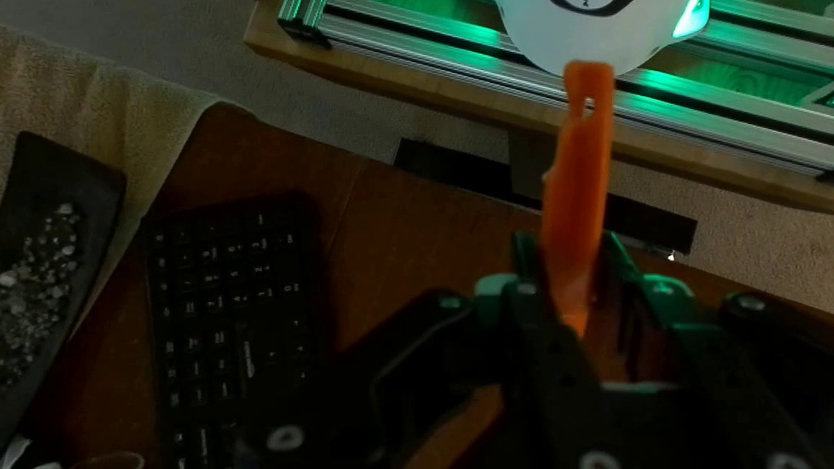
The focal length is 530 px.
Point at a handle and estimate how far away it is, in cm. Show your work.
Position in the image: (580, 166)
Edges: (543, 194), (606, 202)
Apparent size = √((606 − 543)² + (202 − 194)²) = 64 px
Actual size ≈ 1.8 cm
Distance = focal length × actual size / apparent size = 530 × 1.8 / 64 = 14.9 cm
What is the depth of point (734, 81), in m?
0.430
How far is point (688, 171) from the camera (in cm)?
46.7
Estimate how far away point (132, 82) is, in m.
0.449
